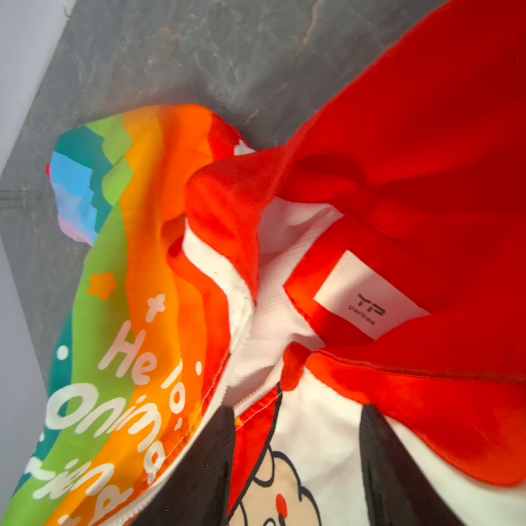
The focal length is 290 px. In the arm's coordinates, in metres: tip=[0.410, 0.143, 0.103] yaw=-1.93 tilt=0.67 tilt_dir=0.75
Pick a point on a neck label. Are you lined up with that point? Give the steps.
Neck label: pixel (367, 296)
Going straight down, the gripper lands at: (362, 346)
Offset right in the picture ≈ 0.001 m
Offset up in the picture ≈ 0.024 m
Picture right, in the arm's axes = (cos(yaw), sin(yaw)) = (cos(-1.93), sin(-1.93)) = (-0.352, -0.936)
Picture up, in the arm's axes = (-sin(yaw), cos(yaw)) = (0.936, -0.352)
Move = offset right × picture right + offset up × picture up = 0.001 × (-0.352, -0.936) + 0.024 × (0.936, -0.352) = (0.022, -0.009) m
Goal = tip + move = (0.410, 0.143) + (0.022, -0.009) = (0.432, 0.134) m
Distance to move = √(0.022² + (-0.009)²) = 0.024 m
Lined up (within 0.02 m)? 0.024 ≥ 0.02, so no
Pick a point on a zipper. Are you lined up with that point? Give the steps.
Zipper: pixel (249, 398)
Going straight down, the gripper lands at: (362, 346)
Offset right in the picture ≈ -0.066 m
Offset up in the picture ≈ -0.046 m
Picture right, in the arm's axes = (cos(yaw), sin(yaw)) = (cos(-1.93), sin(-1.93)) = (-0.352, -0.936)
Picture up, in the arm's axes = (-sin(yaw), cos(yaw)) = (0.936, -0.352)
Move = offset right × picture right + offset up × picture up = -0.066 × (-0.352, -0.936) + (-0.046) × (0.936, -0.352) = (-0.020, 0.078) m
Goal = tip + move = (0.410, 0.143) + (-0.020, 0.078) = (0.390, 0.221) m
Distance to move = √((-0.020)² + 0.078²) = 0.081 m
Lined up (within 0.02 m)? 0.081 ≥ 0.02, so no
